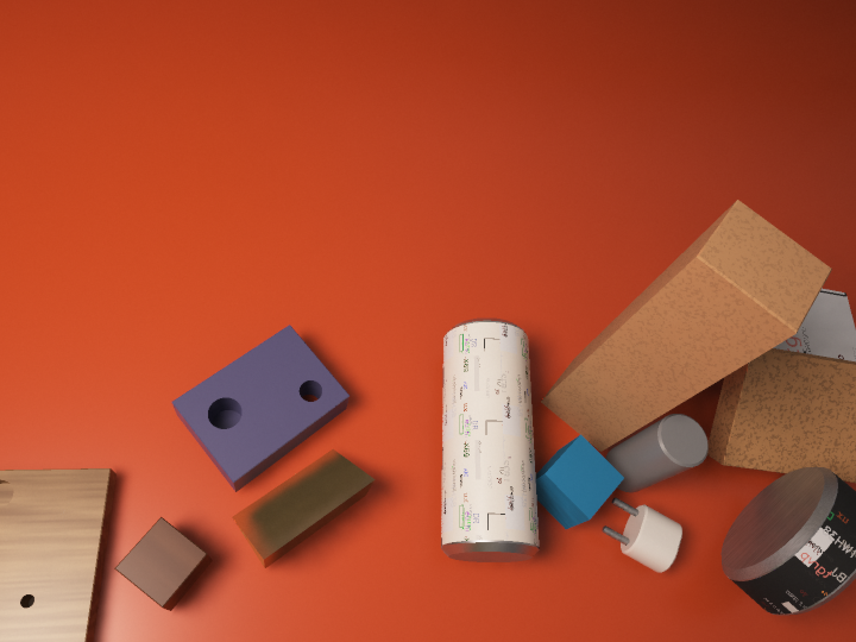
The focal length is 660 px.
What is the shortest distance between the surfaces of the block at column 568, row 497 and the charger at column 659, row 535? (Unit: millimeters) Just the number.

7

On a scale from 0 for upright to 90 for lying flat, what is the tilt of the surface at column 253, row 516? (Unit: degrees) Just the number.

39

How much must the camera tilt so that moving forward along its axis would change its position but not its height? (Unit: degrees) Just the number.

61

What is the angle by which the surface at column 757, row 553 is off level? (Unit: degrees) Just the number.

90

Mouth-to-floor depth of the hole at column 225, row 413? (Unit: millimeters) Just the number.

22

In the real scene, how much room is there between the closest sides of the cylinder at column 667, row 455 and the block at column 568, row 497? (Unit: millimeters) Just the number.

10

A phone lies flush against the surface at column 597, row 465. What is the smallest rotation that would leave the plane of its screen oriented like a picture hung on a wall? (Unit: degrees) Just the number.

90

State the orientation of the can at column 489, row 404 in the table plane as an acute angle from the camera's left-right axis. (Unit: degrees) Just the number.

89

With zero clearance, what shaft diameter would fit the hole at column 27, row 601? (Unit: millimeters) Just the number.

6

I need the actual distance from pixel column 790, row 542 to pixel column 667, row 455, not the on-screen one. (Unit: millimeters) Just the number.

74

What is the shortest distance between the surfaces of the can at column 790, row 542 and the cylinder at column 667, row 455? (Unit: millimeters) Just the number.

56

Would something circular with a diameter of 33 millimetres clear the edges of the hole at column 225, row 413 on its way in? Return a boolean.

False

